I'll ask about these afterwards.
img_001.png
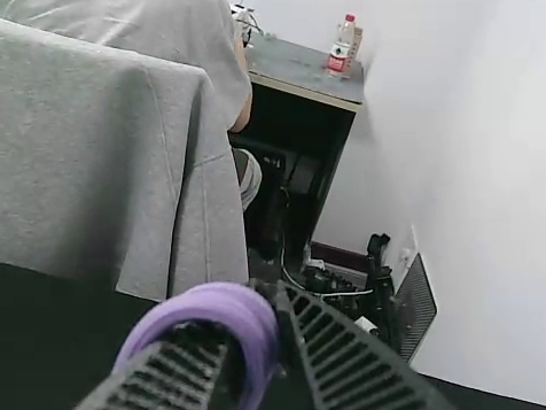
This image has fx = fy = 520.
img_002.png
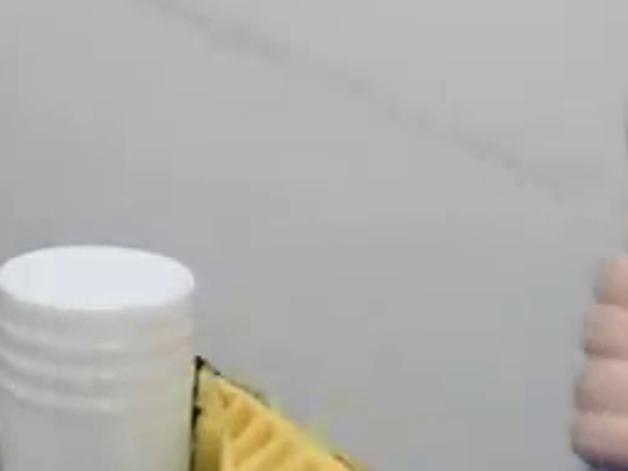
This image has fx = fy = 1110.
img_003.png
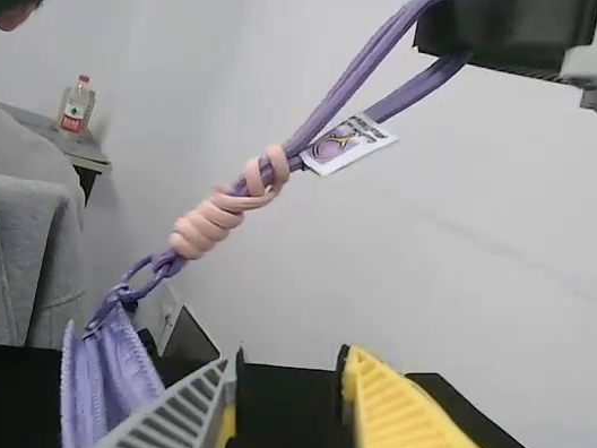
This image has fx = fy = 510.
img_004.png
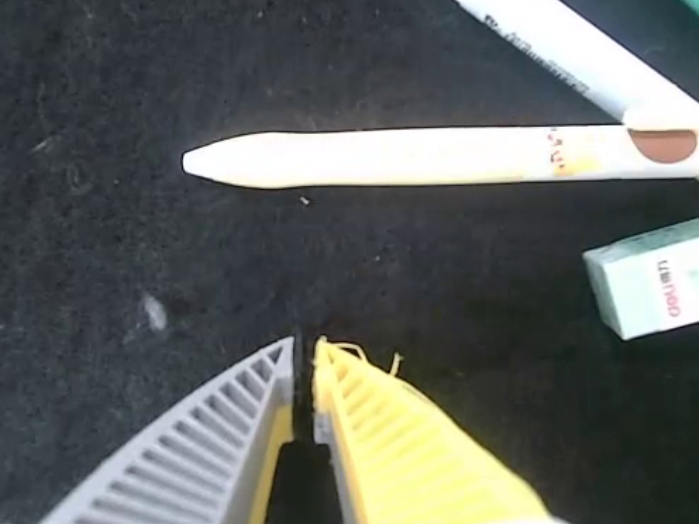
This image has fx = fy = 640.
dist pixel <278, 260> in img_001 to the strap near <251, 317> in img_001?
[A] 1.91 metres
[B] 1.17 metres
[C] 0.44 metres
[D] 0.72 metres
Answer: A
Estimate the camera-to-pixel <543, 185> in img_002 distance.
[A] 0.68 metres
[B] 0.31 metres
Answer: A
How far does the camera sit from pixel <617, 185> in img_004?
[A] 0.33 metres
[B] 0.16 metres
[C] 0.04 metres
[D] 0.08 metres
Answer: B
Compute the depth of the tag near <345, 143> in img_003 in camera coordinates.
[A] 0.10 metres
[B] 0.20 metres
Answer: B
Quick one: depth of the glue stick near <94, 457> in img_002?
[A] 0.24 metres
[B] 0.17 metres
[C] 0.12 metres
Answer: C
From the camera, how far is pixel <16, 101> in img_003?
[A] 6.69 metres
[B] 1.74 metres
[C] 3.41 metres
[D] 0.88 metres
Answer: B
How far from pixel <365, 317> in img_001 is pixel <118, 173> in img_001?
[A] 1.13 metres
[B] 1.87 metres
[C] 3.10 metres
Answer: A
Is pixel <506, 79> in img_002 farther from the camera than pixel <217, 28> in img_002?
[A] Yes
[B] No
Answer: B
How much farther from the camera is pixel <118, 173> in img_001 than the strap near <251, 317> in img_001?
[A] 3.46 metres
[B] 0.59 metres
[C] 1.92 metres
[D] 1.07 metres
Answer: B
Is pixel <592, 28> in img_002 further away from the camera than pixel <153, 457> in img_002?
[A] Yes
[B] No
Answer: A
